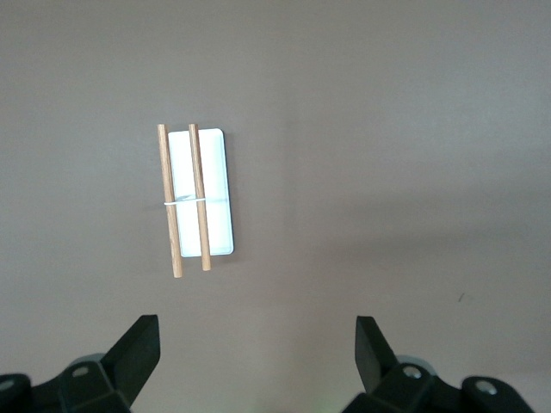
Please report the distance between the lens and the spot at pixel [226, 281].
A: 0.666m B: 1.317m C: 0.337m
A
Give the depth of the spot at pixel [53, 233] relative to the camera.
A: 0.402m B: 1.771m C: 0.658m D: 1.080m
C
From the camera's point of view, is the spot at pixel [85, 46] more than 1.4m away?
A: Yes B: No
B
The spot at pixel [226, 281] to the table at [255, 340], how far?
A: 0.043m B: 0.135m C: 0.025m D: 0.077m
B
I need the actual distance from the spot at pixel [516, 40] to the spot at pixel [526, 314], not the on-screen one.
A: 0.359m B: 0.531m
B
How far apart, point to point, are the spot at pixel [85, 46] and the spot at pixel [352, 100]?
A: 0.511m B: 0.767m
A
